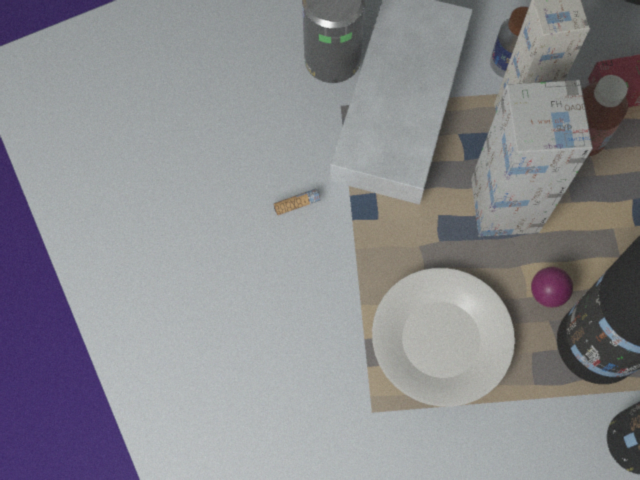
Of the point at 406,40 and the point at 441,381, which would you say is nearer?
the point at 441,381

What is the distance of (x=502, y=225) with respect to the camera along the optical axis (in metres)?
0.960

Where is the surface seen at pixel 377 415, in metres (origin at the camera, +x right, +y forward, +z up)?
(0.058, 0.922, -0.178)

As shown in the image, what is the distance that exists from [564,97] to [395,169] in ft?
0.711

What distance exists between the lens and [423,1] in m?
1.043

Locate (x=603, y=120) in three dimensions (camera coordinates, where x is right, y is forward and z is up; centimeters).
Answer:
(29.5, 94.8, 12.4)

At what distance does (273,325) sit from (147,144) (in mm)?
256

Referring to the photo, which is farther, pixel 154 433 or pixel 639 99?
pixel 639 99

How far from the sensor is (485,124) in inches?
40.78

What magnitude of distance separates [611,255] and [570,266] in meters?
0.047

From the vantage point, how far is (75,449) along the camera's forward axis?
177.5 centimetres

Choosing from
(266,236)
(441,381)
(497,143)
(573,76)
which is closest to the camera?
(497,143)

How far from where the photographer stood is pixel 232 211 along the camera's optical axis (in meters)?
1.000

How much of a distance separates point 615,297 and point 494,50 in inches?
15.10

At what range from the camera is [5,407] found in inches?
71.04

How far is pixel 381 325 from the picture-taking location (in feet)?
3.076

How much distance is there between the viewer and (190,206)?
100.2 cm

